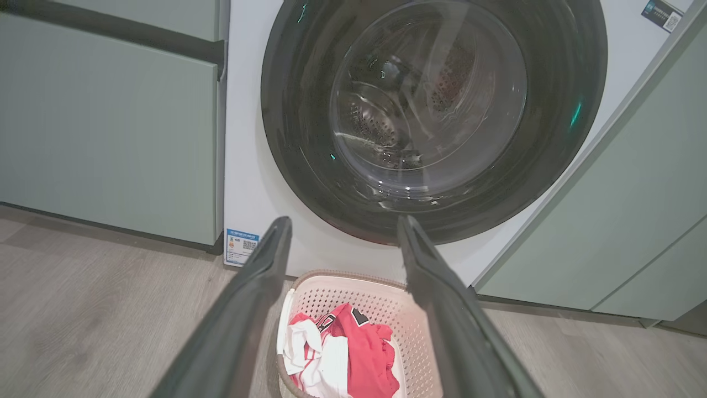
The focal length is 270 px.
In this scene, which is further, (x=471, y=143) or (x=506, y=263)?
(x=506, y=263)

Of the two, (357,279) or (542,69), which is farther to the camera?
(357,279)

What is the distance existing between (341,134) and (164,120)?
289mm

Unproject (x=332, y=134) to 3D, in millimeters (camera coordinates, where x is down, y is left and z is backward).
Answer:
(-97, 31, -465)

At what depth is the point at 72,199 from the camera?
54.1 centimetres

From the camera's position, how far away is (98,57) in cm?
38.1

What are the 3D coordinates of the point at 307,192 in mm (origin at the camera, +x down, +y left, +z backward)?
(3, 77, -483)

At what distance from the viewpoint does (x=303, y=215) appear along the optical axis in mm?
561

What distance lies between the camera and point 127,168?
49.7 cm

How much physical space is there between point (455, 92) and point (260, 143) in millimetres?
332

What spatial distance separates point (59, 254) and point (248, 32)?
0.691 m

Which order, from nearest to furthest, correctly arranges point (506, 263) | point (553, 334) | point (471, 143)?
point (471, 143) < point (506, 263) < point (553, 334)

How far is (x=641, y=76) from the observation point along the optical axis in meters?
0.394

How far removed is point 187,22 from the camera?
35.6 cm

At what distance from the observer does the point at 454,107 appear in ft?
1.487

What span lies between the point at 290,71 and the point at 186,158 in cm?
26.3

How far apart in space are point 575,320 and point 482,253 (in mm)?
591

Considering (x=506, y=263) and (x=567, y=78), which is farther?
(x=506, y=263)

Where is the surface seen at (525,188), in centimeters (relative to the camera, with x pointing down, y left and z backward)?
(-0.5, -30.1, -46.5)

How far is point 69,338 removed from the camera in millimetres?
482

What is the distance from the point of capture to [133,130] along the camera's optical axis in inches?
17.75

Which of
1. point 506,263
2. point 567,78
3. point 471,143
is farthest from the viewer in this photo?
point 506,263

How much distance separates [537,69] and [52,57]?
2.305ft
